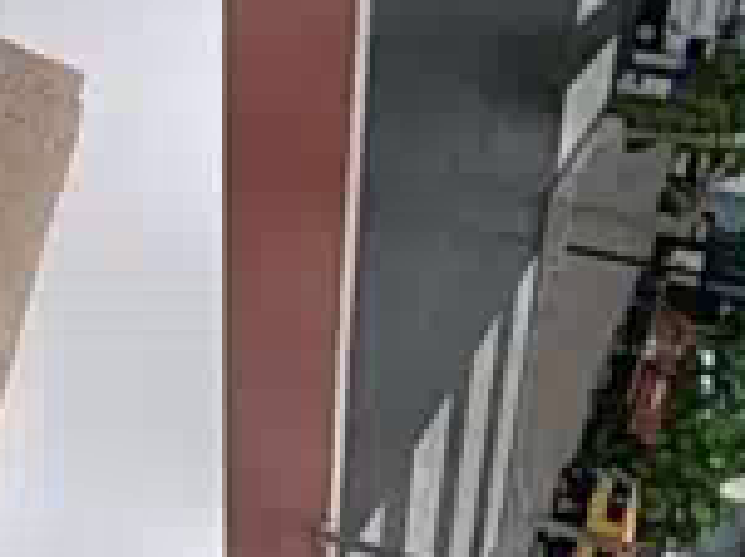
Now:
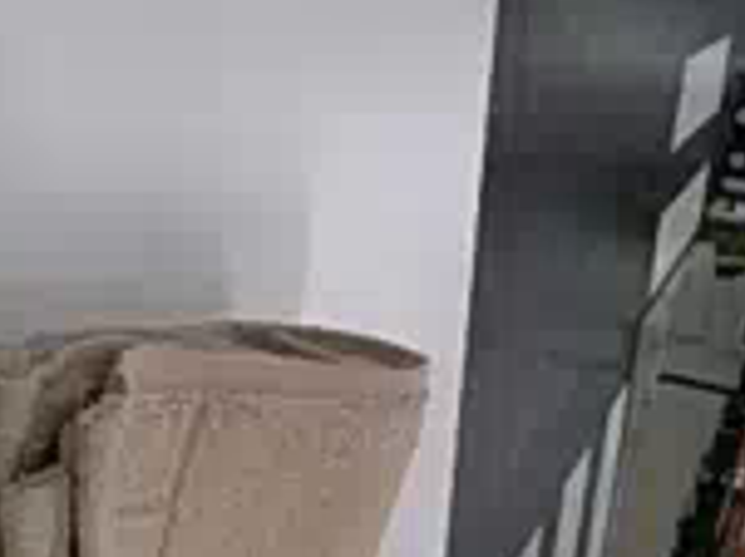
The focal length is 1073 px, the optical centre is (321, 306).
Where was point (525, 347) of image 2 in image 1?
[428, 219]
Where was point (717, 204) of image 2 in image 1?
[626, 78]
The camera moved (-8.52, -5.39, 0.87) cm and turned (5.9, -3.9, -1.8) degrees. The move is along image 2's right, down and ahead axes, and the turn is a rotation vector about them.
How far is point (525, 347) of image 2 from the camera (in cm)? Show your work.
Match in image 1: (428, 219)
Lens distortion: small
With the camera's turn undone = (428, 219) rotated by (-5.9, 3.9, 1.8) degrees = (503, 334)
Disparity in x = 503 - 525 = -22 px
Pixels from centre = 503 - 321 = 182 px
Depth = (focal length * move right - pixels from centre * move ahead) / disparity = (1073 * (-8.52) - 182 * 0.87) / (-22) = (-9141.96 - 158.34) / (-22) = -9300.3 / (-22) = 422.7 cm
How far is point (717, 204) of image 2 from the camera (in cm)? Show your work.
Match in image 1: (626, 78)
Lens distortion: small
With the camera's turn undone = (626, 78) rotated by (-5.9, 3.9, 1.8) degrees = (706, 199)
Disparity in x = 706 - 717 = -11 px
Pixels from centre = 706 - 321 = 385 px
Depth = (focal length * move right - pixels from centre * move ahead) / disparity = (1073 * (-8.52) - 385 * 0.87) / (-11) = (-9141.96 - 334.95) / (-11) = -9476.91 / (-11) = 861.5 cm
